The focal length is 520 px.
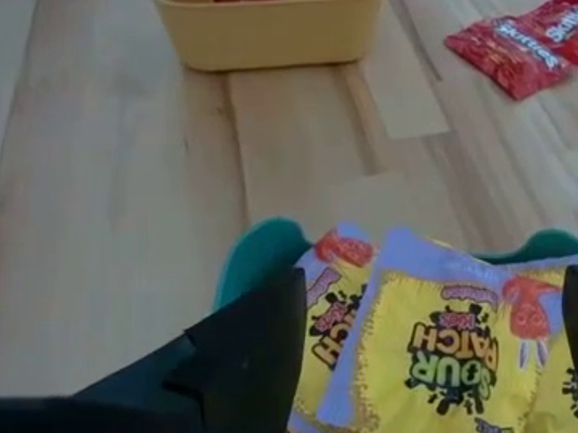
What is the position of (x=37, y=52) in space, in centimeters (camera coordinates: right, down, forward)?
(-17.4, -11.6, 39.4)

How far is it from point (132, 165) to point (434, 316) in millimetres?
208

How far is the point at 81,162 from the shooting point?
32.8cm

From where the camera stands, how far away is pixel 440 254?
0.205 m

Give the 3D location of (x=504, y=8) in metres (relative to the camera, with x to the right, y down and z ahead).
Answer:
(0.178, -0.173, 0.405)

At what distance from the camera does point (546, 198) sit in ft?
0.947

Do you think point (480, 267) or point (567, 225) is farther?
point (567, 225)

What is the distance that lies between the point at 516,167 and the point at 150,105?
0.779ft

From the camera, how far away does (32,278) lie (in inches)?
11.13

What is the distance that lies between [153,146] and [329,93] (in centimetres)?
11.8

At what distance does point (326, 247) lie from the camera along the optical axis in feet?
0.733

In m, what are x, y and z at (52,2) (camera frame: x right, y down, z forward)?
(-0.182, -0.167, 0.432)

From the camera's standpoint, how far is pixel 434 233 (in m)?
0.280

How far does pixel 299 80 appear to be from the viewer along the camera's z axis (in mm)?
362

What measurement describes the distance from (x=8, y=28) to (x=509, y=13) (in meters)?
0.384

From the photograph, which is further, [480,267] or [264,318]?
[480,267]

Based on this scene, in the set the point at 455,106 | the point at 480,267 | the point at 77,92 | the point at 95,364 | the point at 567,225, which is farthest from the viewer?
the point at 77,92

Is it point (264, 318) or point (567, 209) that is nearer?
point (264, 318)

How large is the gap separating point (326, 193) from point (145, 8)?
0.233 metres

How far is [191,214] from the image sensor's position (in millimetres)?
300

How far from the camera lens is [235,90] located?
36.0 centimetres

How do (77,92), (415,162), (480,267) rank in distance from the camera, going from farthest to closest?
1. (77,92)
2. (415,162)
3. (480,267)

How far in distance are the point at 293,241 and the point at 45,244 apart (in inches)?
5.64
